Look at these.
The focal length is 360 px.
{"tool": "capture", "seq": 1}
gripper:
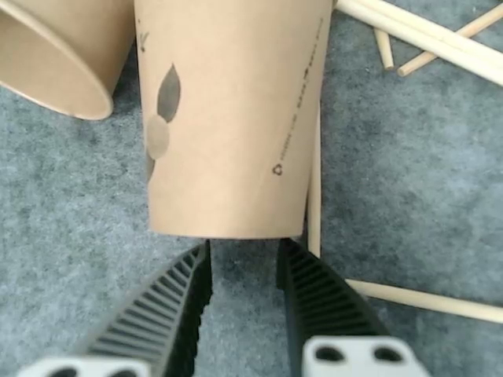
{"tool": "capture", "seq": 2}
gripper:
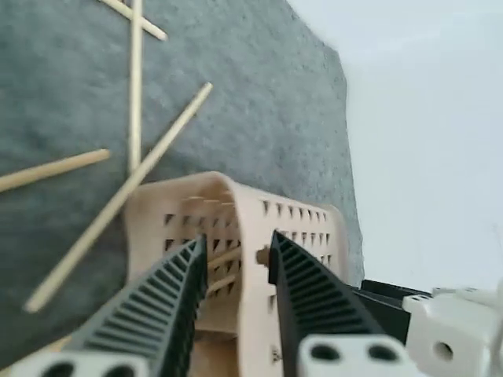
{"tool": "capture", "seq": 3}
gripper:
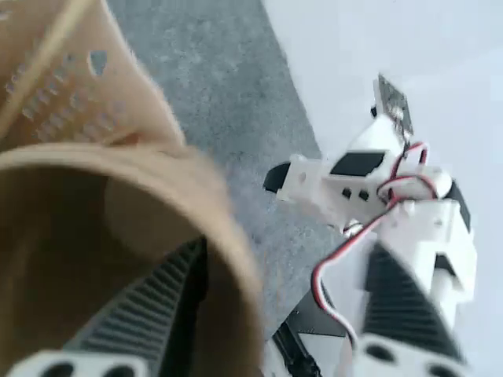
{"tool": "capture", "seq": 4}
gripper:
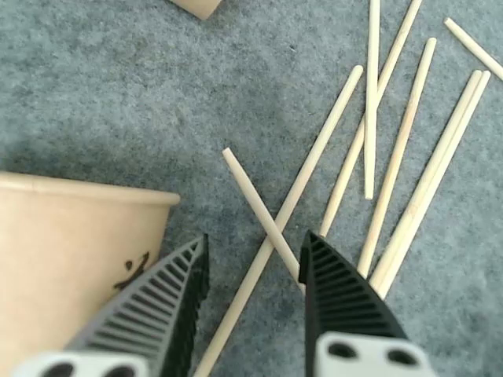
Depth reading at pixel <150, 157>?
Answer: Looks like 15.6cm.
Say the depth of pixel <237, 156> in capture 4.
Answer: About 16.5cm from the camera.
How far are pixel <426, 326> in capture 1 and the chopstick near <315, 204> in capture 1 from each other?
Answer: They're about 5.4cm apart.
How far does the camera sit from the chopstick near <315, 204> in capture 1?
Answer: 12.6cm, roughly.
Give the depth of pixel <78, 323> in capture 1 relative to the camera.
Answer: Somewhere near 13.6cm.
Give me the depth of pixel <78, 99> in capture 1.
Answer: 14.2cm or so.
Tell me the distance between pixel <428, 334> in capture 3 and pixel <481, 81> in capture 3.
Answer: About 55.9cm.
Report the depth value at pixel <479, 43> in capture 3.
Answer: I'd say 51.3cm.
